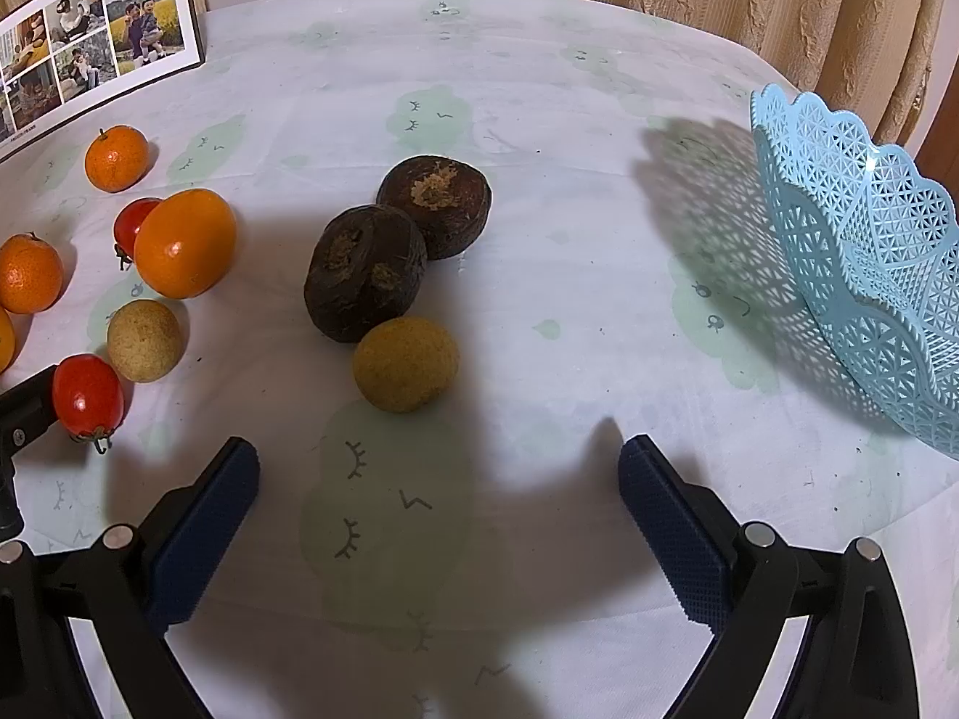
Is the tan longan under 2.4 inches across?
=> Yes.
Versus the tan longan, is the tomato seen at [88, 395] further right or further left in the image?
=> Left.
